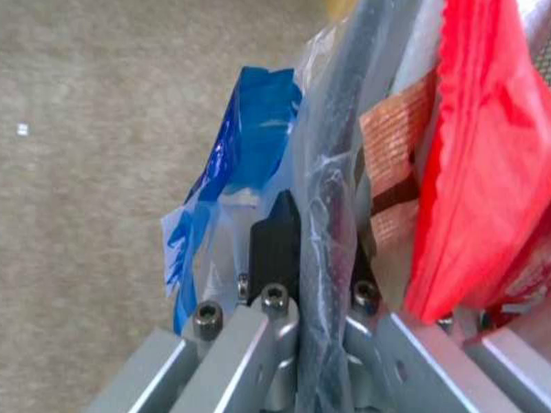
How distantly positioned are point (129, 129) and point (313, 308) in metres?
0.368

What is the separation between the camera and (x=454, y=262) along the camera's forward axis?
3.23 inches

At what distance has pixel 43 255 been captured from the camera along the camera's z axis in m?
0.327

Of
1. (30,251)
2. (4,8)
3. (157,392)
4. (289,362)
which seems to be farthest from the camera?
(4,8)

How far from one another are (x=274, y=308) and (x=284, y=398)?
2.2 cm

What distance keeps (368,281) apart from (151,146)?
357 millimetres

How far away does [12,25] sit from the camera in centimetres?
40.5

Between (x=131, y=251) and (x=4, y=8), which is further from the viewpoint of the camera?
(x=4, y=8)

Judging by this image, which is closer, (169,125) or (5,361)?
(5,361)

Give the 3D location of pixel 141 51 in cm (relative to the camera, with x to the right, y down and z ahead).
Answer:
(-18.1, -15.6, 44.9)

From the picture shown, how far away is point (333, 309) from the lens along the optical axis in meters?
0.103

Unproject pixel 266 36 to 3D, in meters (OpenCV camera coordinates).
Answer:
(-0.015, -0.200, 0.529)

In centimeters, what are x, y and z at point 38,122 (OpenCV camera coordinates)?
(-27.0, -7.2, 37.3)

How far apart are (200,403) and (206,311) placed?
0.103 feet

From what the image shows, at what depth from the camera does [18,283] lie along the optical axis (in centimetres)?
31.3

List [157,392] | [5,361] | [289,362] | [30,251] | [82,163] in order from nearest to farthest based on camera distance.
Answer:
[157,392] < [289,362] < [5,361] < [30,251] < [82,163]

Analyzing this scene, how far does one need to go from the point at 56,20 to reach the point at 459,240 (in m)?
0.510

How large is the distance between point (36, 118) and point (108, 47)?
116 millimetres

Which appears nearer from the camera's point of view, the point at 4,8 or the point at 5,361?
the point at 5,361

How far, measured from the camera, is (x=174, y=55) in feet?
1.518

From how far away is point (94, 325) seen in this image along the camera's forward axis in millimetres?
321

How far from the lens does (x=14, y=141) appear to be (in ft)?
1.173

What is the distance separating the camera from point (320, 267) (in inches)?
4.22
